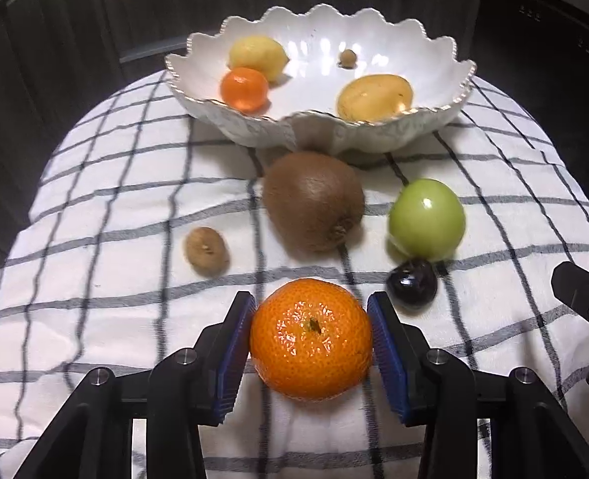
the spot at pixel (480, 396) distance to camera: 0.061 m
3D dist the spot at pixel (531, 148) to the spot at pixel (130, 264): 0.381 m
farther from lens, the spot at pixel (531, 148) or the spot at pixel (342, 369): The spot at pixel (531, 148)
the spot at pixel (300, 271) z distance from camera: 0.180 m
